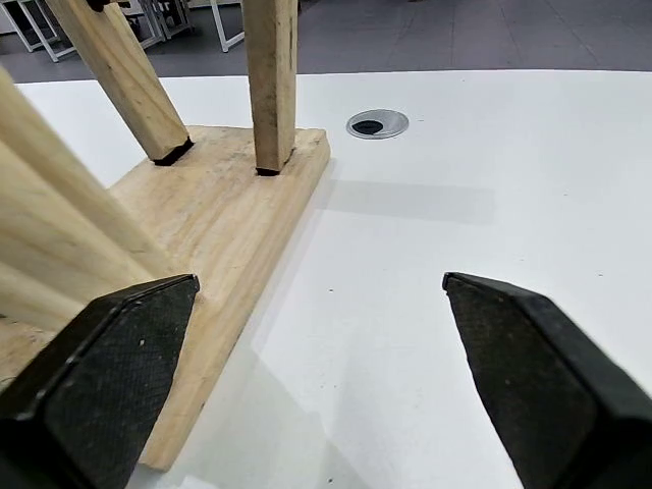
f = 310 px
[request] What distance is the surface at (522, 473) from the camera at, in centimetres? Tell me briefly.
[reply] The camera is 6.3 centimetres from the surface at (522, 473).
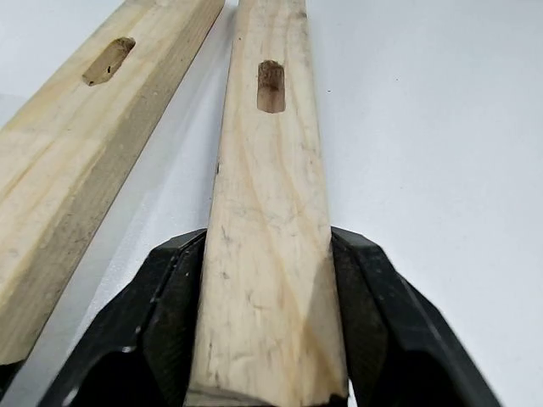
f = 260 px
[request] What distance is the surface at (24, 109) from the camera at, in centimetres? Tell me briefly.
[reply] The camera is 8.7 centimetres from the surface at (24, 109).
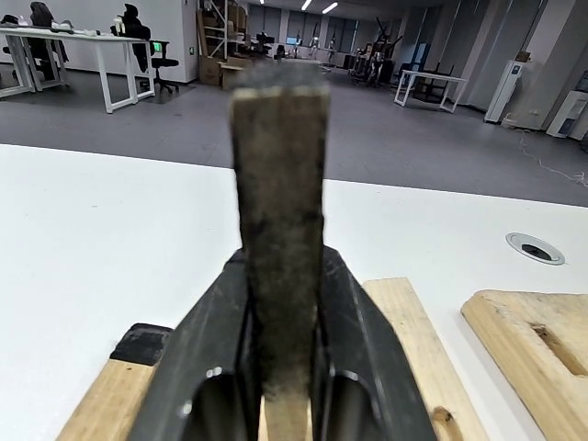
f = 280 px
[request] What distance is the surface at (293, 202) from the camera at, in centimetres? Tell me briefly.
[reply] The camera is 4.9 centimetres from the surface at (293, 202).
